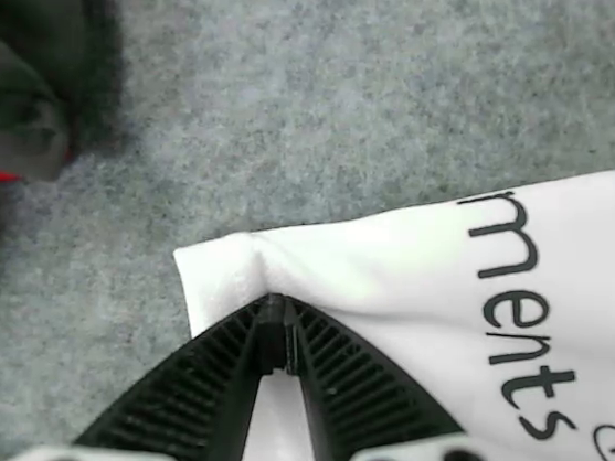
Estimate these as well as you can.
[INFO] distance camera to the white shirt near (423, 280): 4.5in
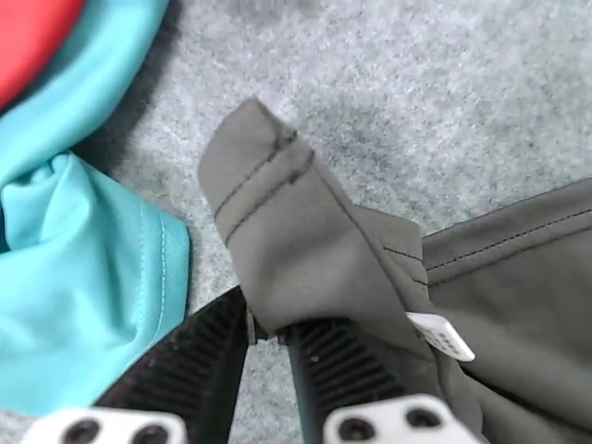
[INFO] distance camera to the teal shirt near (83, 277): 4.8in
